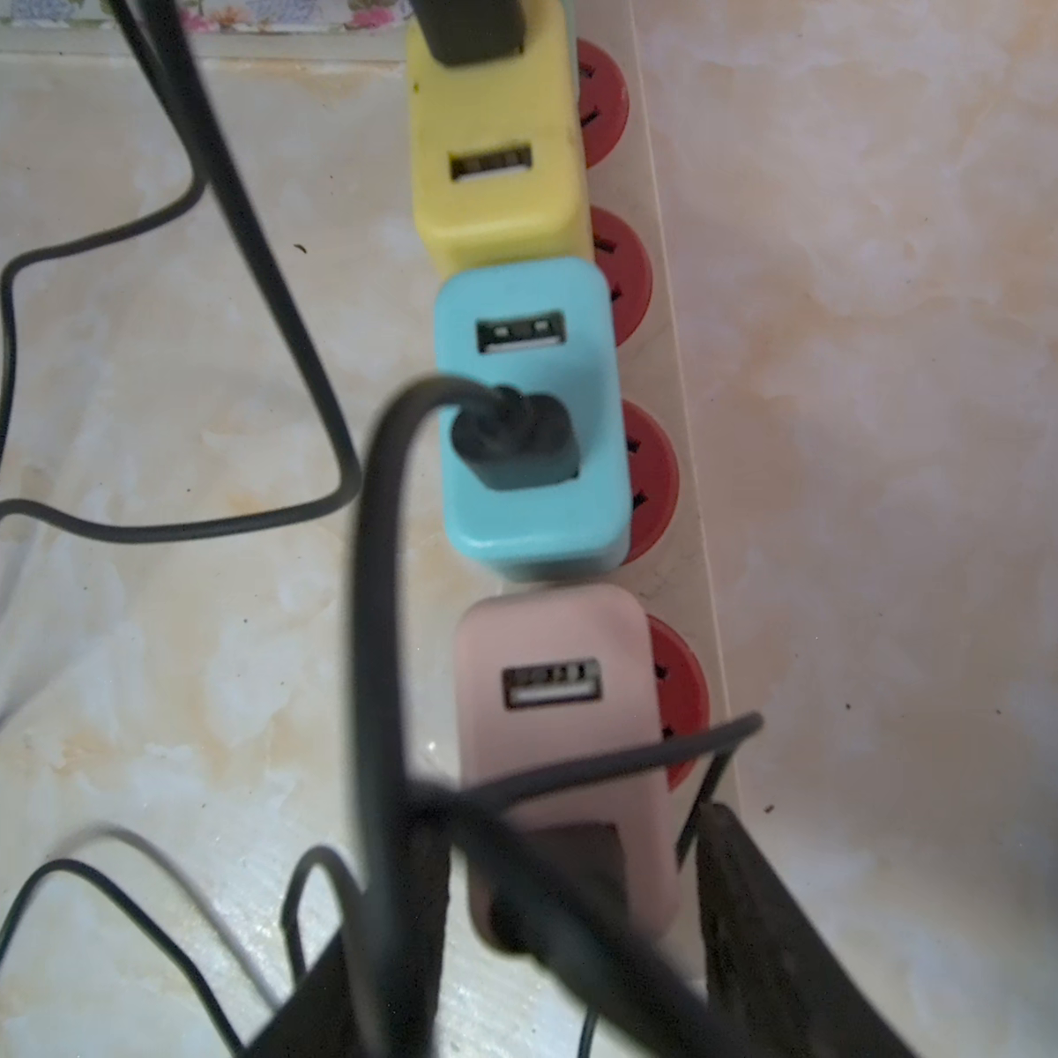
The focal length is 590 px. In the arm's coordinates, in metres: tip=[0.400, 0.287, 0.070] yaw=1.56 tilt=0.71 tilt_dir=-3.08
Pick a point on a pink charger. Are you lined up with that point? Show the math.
Pink charger: pixel (555, 733)
Going straight down, the gripper lands at: (589, 783)
Offset right in the picture ≈ -0.001 m
Offset up in the picture ≈ 0.018 m
Picture right, in the arm's axes = (cos(yaw), sin(yaw)) = (cos(1.56), sin(1.56)) = (0.011, 1.000)
Picture up, in the arm's axes = (-sin(yaw), cos(yaw)) = (-1.000, 0.011)
Move = offset right · picture right + offset up · picture up = -0.001 · (0.011, 1.000) + 0.018 · (-1.000, 0.011) = (-0.018, -0.001) m
New position = tip + move = (0.400, 0.287) + (-0.018, -0.001) = (0.382, 0.286) m
Distance to move = √((-0.018)² + (-0.001)²) = 0.018 m
Lined up (within 0.02 m)? 0.018 < 0.02, so yes
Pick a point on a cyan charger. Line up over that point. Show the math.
Cyan charger: pixel (533, 523)
Going straight down, the gripper lands at: (589, 783)
Offset right in the picture ≈ -0.004 m
Offset up in the picture ≈ 0.043 m
Picture right, in the arm's axes = (cos(yaw), sin(yaw)) = (cos(1.56), sin(1.56)) = (0.011, 1.000)
Picture up, in the arm's axes = (-sin(yaw), cos(yaw)) = (-1.000, 0.011)
Move = offset right · picture right + offset up · picture up = -0.004 · (0.011, 1.000) + 0.043 · (-1.000, 0.011) = (-0.043, -0.004) m
New position = tip + move = (0.400, 0.287) + (-0.043, -0.004) = (0.357, 0.283) m
Distance to move = √((-0.043)² + (-0.004)²) = 0.043 m
Already lined up (within 0.02 m)? 0.043 ≥ 0.02, so no
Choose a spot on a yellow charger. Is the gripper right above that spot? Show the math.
Yellow charger: pixel (498, 212)
Going straight down, the gripper lands at: (589, 783)
Offset right in the picture ≈ -0.010 m
Offset up in the picture ≈ 0.087 m
Picture right, in the arm's axes = (cos(yaw), sin(yaw)) = (cos(1.56), sin(1.56)) = (0.011, 1.000)
Picture up, in the arm's axes = (-sin(yaw), cos(yaw)) = (-1.000, 0.011)
Move = offset right · picture right + offset up · picture up = -0.010 · (0.011, 1.000) + 0.087 · (-1.000, 0.011) = (-0.087, -0.009) m
New position = tip + move = (0.400, 0.287) + (-0.087, -0.009) = (0.313, 0.278) m
Distance to move = √((-0.087)² + (-0.009)²) = 0.087 m
Lined up (within 0.02 m)? 0.087 ≥ 0.02, so no
